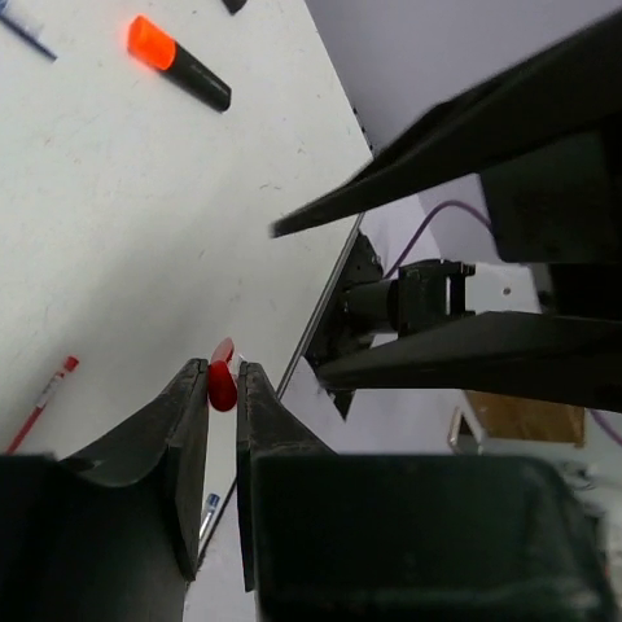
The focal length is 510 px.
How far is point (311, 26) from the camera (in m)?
0.585
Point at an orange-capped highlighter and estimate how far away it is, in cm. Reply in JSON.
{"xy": [153, 46], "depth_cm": 38.0}
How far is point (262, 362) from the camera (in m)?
0.484
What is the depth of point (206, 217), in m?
0.436
